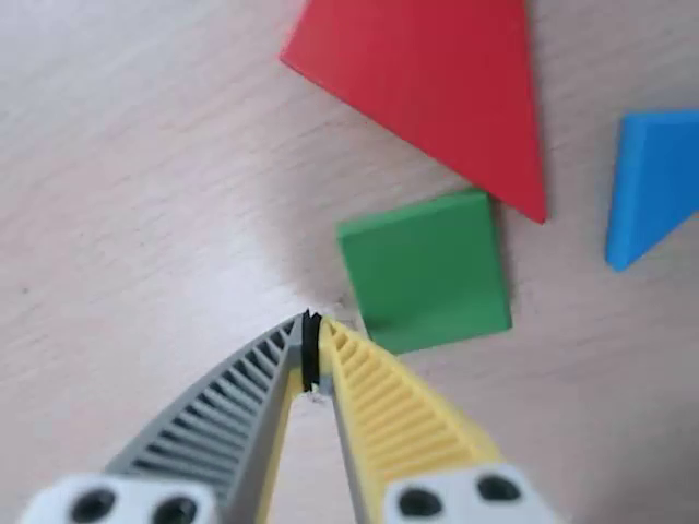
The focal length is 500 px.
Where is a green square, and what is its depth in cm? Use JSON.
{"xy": [426, 274], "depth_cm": 12.4}
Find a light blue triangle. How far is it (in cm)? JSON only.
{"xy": [655, 176], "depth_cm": 10.9}
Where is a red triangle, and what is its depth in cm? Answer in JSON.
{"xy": [437, 88], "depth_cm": 10.5}
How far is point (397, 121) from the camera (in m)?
0.108
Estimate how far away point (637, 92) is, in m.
0.111
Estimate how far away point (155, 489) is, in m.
0.070
